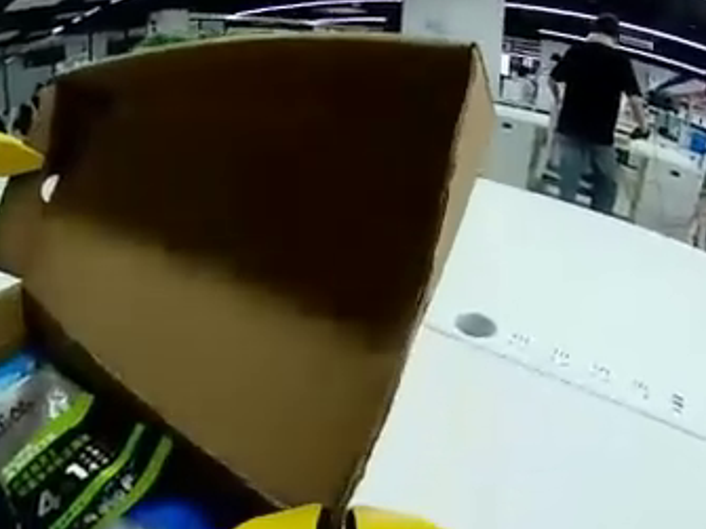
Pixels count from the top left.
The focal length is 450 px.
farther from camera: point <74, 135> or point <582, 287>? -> point <582, 287>
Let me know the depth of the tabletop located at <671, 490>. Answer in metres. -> 0.225 m
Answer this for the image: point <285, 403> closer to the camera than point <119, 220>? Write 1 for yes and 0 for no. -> 1
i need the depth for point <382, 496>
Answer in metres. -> 0.236 m
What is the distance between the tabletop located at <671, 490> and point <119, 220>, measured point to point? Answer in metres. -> 0.407 m
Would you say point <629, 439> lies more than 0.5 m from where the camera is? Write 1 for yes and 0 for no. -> 0
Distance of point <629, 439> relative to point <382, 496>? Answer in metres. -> 0.200 m
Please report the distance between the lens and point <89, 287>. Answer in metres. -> 0.226 m
